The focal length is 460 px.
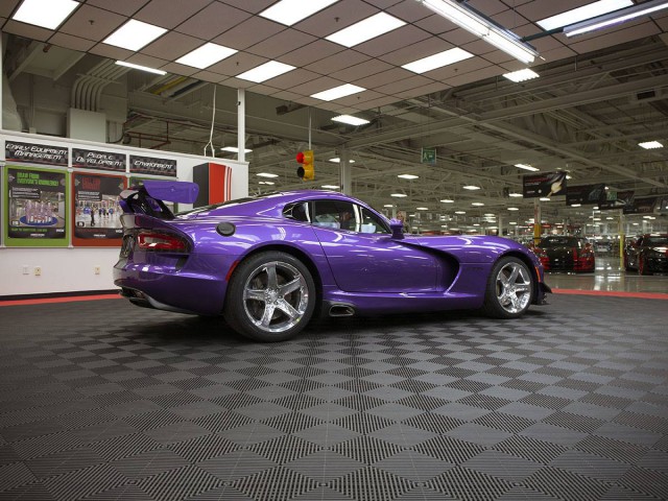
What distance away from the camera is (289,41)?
7.09 metres

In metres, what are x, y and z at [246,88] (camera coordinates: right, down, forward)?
(-1.76, -3.27, 9.35)

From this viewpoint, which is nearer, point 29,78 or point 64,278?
point 64,278

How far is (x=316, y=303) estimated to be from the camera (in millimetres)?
3461

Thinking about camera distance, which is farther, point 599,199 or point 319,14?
point 599,199

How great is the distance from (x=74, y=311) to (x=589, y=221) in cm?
5825

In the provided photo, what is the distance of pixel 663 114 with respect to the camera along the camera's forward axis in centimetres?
1377

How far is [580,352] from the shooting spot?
9.75 ft

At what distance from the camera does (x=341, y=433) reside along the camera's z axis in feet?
5.50

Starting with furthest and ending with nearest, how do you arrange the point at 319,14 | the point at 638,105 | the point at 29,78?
the point at 638,105, the point at 29,78, the point at 319,14

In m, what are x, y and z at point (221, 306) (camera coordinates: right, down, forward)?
(-0.75, 0.38, 3.12)

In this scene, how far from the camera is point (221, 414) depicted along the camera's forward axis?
1861 millimetres

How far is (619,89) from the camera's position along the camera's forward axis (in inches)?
399

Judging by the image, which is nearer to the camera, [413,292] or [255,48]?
[413,292]

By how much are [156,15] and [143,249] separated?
4.58 metres

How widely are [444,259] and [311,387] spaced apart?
2.19 metres

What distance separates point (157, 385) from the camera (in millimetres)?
2248

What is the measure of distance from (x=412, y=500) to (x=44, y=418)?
4.78 ft

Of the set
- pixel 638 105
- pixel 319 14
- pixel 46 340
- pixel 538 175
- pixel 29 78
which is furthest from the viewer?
pixel 538 175

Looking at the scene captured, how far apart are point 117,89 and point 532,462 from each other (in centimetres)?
1142

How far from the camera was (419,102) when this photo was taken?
11.3 metres

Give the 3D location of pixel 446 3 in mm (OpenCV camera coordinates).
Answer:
(1254, -2759, 5188)

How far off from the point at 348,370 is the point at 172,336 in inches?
62.3
